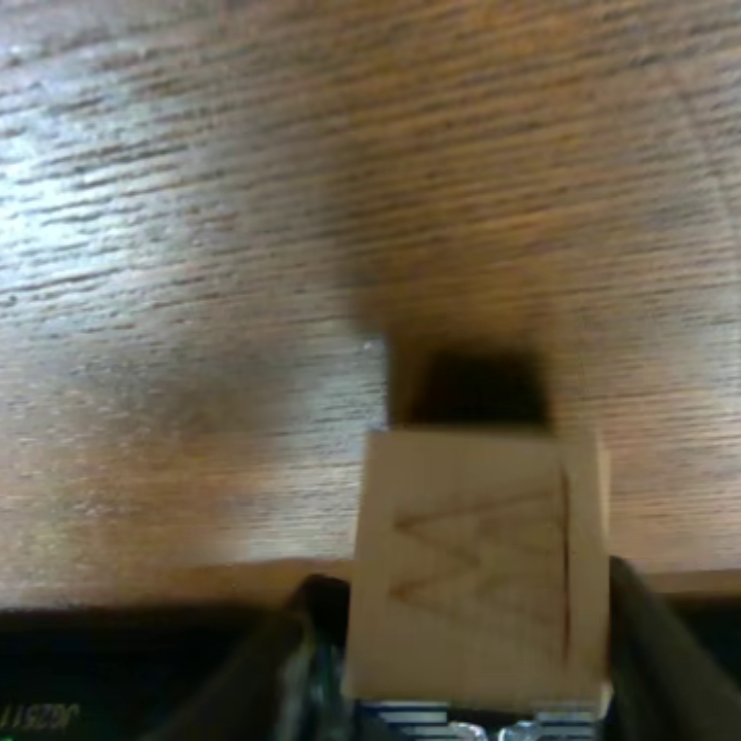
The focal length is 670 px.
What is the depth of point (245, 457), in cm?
11.2
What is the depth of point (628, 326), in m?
0.081
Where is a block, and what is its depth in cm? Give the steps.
Pixel: (476, 634)
Edges: (356, 563), (606, 575)
Span in the image = sqrt((606 - 356)^2 + (575 - 563)^2) = 250 px
Real span ≈ 3.2 cm
Depth = focal length * real span / span in the image = 670 * 3.2 / 250 = 8.6 cm
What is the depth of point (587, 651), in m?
0.082
